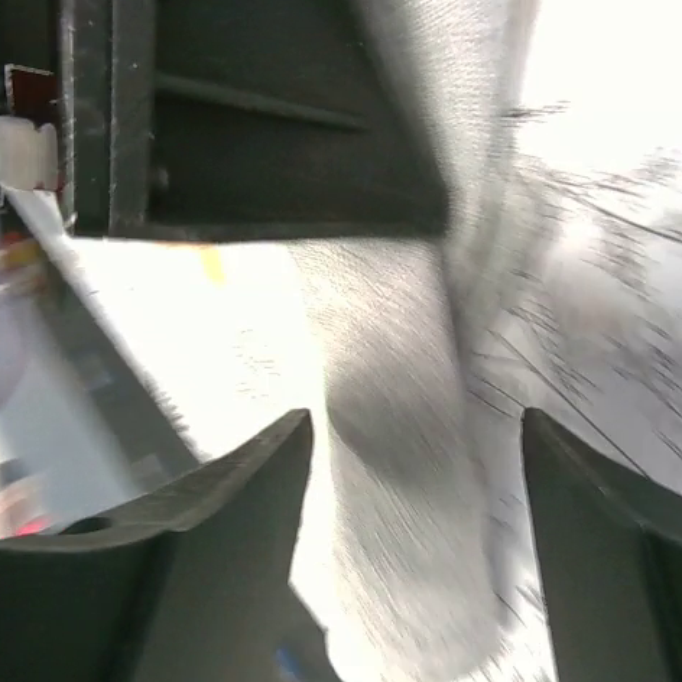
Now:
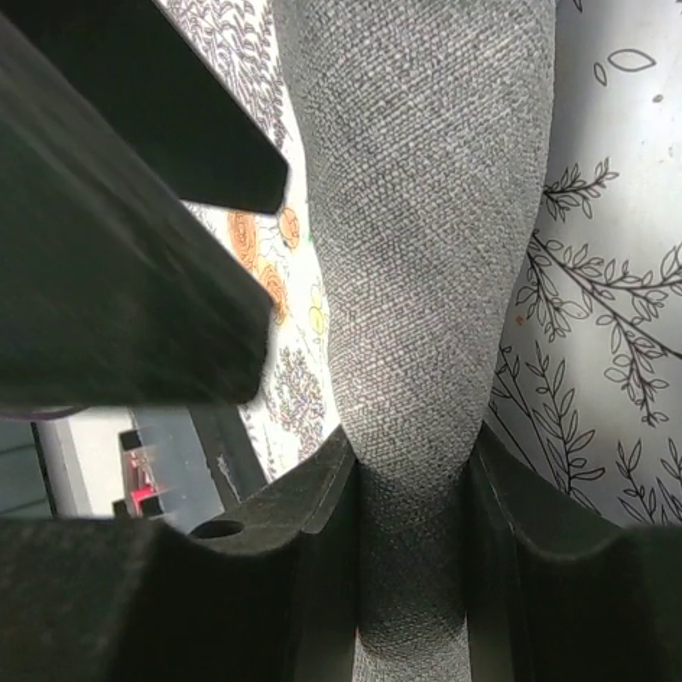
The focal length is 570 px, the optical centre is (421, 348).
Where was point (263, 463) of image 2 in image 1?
[199, 452]
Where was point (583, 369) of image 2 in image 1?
[560, 261]
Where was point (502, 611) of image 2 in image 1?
on the gripper
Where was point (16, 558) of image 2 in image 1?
on the gripper
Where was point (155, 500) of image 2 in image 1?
hidden
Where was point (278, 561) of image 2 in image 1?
on the gripper
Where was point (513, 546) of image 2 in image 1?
on the gripper
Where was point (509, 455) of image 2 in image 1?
on the gripper
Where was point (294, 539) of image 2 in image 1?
on the gripper
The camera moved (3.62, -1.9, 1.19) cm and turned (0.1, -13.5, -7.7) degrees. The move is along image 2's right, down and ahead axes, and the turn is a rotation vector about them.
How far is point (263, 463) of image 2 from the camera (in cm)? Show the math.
In image 1: (199, 452)
Lens distortion: small
Without the rotation = (199, 452) rotated by (-0.1, 13.5, 7.7) degrees = (332, 426)
Disparity in x = 332 - 263 = 69 px
Pixels from centre = 332 - 421 = -89 px
Depth = (focal length × move right - pixels from centre × move ahead) / disparity = (570 × 3.62 - (-89) × 1.19) / 69 = (2063.4 - (-105.91)) / 69 = 2169.31 / 69 = 31.4 cm
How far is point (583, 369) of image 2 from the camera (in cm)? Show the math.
In image 1: (560, 261)
Lens distortion: small
Without the rotation = (560, 261) rotated by (-0.1, 13.5, 7.7) degrees = (725, 285)
Disparity in x = 725 - 583 = 142 px
Pixels from centre = 725 - 421 = 304 px
Depth = (focal length × move right - pixels from centre × move ahead) / disparity = (570 × 3.62 - 304 × 1.19) / 142 = (2063.4 - 361.76) / 142 = 1701.64 / 142 = 12.0 cm
